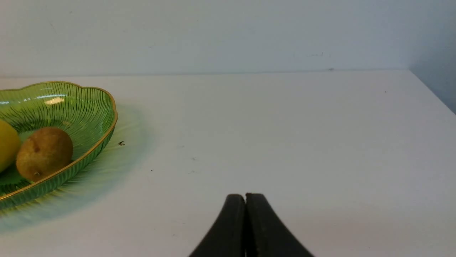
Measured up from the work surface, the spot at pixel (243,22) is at 0.091 m.
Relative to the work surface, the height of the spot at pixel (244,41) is 0.057 m.
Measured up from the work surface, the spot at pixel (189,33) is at 0.073 m.
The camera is 0.248 m above the work surface.
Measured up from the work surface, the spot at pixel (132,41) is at 0.058 m.
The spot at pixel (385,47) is 0.044 m above the work surface.
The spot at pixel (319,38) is 0.062 m above the work surface.
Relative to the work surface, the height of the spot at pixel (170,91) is 0.000 m.
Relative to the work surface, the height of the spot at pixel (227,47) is 0.048 m.
